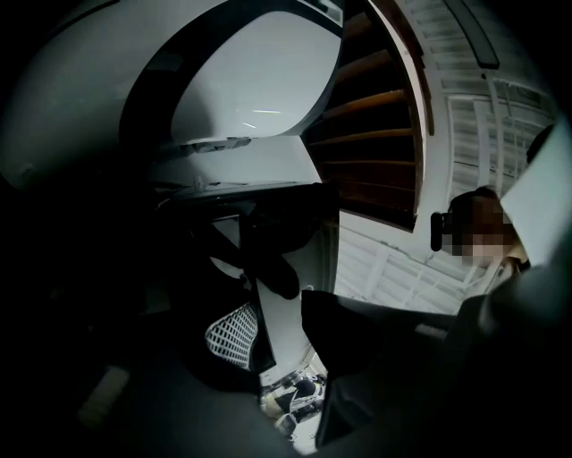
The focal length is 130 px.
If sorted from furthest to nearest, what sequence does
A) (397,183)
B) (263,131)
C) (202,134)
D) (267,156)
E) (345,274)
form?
(345,274) > (267,156) > (397,183) > (263,131) > (202,134)

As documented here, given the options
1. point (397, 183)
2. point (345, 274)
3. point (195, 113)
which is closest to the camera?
point (195, 113)

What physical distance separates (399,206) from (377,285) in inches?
52.15

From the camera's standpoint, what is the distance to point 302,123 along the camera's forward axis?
1.007ft

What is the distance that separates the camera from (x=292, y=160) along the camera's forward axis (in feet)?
5.210

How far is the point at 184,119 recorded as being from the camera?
6.76 inches

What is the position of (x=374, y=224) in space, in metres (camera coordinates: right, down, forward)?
(1.103, -0.024, 1.468)

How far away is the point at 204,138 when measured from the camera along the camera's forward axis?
0.873 feet

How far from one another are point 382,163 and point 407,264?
130.1 cm

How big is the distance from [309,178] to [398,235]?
1.321 m

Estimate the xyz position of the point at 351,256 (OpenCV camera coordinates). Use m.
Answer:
(1.173, 0.521, 2.152)

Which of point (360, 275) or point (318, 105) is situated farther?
point (360, 275)

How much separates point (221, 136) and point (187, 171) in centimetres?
121.3

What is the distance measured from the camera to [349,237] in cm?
213.7

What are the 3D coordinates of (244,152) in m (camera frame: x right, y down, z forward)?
(-0.419, -0.790, 1.314)

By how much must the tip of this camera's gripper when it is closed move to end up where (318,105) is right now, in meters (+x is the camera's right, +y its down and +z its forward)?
(0.078, -0.349, 0.149)

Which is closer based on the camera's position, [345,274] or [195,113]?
[195,113]

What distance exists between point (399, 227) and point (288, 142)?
161.8 cm

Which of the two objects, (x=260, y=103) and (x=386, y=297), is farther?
(x=386, y=297)

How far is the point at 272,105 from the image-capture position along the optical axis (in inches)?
8.74

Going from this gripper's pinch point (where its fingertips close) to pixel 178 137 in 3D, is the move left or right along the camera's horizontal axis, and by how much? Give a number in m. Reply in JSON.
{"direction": "left", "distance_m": 0.229}

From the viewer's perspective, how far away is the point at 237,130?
0.884 feet

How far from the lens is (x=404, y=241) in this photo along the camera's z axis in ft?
3.851

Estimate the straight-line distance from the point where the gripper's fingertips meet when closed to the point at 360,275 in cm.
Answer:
245.9

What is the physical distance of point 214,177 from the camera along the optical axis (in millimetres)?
1287

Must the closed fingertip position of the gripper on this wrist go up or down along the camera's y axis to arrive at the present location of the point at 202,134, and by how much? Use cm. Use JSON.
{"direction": "up", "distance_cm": 25.6}

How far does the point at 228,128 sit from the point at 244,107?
0.210 feet
